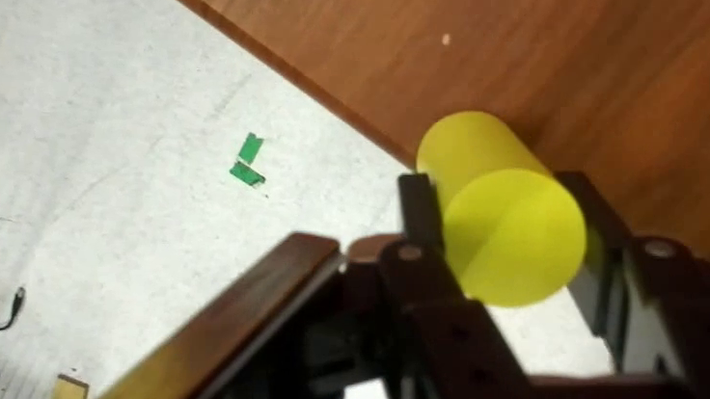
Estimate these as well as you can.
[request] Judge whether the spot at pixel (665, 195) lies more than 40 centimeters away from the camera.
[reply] No
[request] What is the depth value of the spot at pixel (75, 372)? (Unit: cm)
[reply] ~112.2 centimeters
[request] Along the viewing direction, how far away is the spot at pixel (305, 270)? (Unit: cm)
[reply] ~11.8 centimeters
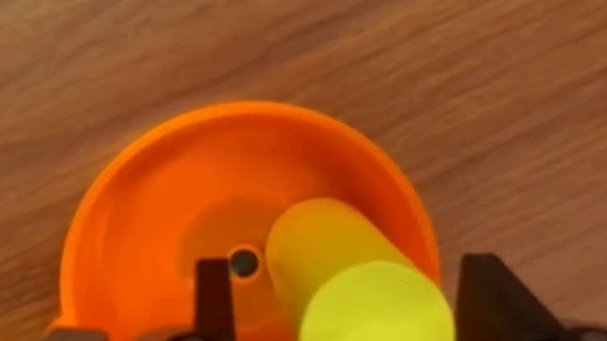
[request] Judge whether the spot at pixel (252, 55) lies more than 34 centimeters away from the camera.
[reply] No
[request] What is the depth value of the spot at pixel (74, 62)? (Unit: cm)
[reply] ~19.6 centimeters
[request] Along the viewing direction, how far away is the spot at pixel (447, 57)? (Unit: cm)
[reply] ~20.7 centimeters
